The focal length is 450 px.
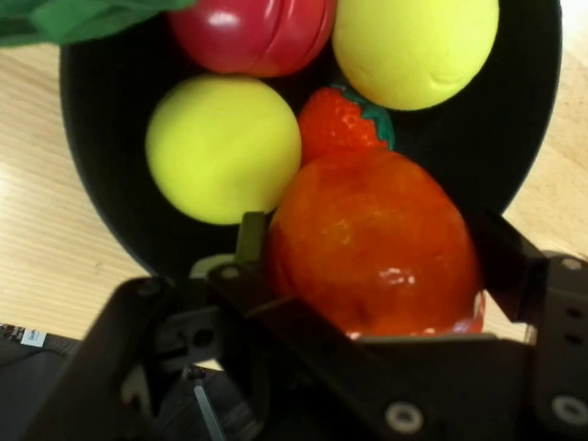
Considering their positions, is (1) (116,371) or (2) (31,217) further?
(2) (31,217)

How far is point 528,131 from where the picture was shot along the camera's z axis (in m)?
0.187

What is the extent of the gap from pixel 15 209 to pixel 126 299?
11.9 centimetres

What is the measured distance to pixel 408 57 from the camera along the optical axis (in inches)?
5.70

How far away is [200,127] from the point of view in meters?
0.152

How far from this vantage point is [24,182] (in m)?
0.189

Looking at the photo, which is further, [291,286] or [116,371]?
[291,286]

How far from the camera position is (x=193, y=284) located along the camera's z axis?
0.382 feet

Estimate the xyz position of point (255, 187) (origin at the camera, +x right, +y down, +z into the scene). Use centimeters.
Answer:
(-1.4, -1.2, 16.1)

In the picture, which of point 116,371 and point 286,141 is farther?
point 286,141

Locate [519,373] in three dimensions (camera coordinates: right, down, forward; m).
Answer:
(0.043, 0.029, 0.085)

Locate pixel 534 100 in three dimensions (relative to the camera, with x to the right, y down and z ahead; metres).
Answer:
(0.099, -0.050, 0.183)

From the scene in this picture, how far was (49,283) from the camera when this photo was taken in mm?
207

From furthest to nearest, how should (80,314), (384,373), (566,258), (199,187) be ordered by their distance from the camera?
1. (80,314)
2. (199,187)
3. (566,258)
4. (384,373)

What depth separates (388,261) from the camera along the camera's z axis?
12.4 centimetres

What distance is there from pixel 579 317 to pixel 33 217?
0.201 meters

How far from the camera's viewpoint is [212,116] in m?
0.153

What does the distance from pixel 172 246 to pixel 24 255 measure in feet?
0.266

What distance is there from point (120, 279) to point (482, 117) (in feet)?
0.604

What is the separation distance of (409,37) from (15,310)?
204mm

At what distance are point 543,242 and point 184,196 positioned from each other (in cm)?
22.8

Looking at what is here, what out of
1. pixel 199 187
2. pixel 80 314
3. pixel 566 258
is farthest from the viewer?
pixel 80 314

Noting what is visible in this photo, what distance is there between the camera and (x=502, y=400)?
0.257 ft
